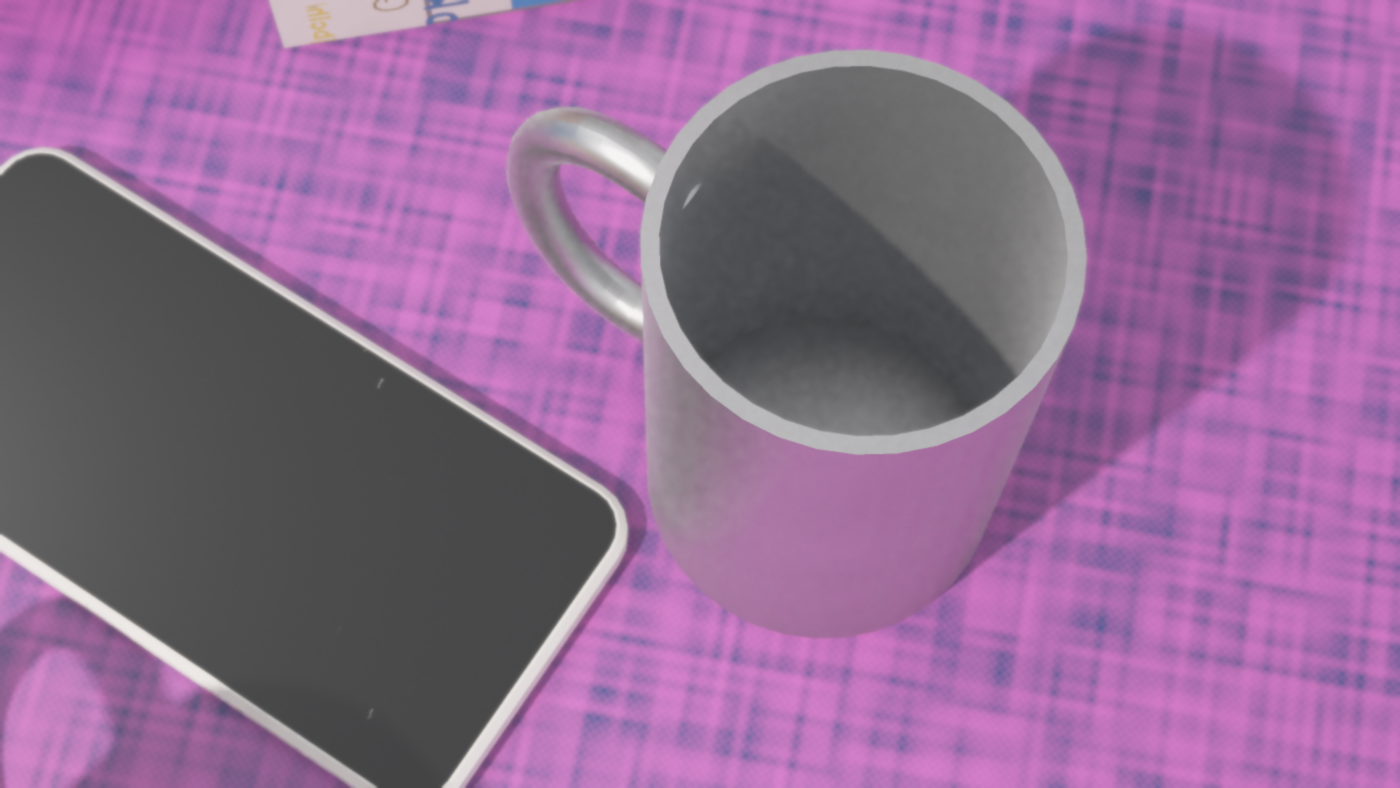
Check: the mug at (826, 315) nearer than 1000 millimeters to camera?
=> Yep
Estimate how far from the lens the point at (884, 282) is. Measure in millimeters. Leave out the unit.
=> 436
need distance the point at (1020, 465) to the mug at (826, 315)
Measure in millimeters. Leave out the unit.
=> 51
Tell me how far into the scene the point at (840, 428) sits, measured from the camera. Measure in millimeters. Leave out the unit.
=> 449
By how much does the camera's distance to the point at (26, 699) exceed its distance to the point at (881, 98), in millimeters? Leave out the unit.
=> 60
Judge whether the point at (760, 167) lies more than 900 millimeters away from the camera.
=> Nope
